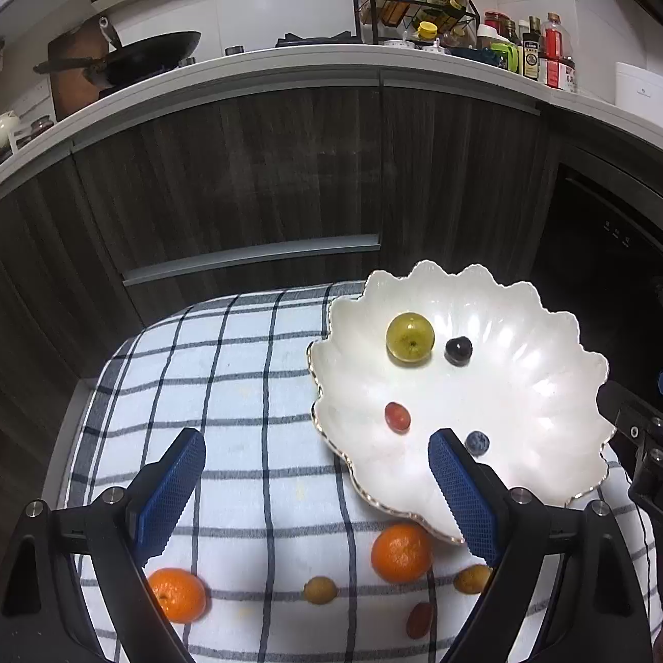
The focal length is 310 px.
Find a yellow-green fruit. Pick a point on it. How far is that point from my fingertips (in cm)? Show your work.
Where the fingertips would meet: at (315, 430), depth ≈ 13.1 cm
Yellow-green fruit: at (409, 337), depth ≈ 28.4 cm
Ahead = object depth - fingertip depth = 28.4 - 13.1 = 15.3 cm
Right of the fingertips ≈ 8.7 cm
Down from the fingertips ≈ -4.5 cm
Distance = √(ahead² + right² + down²) = √(15.3² + 8.7² + (-4.5)²) = 18.2 cm
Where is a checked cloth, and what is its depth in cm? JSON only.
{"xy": [273, 514], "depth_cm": 22.4}
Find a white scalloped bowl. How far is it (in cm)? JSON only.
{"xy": [528, 385], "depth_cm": 27.2}
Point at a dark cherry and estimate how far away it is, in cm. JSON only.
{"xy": [457, 348], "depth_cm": 29.1}
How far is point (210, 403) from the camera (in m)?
0.298
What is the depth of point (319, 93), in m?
0.395
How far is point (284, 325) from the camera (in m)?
0.367
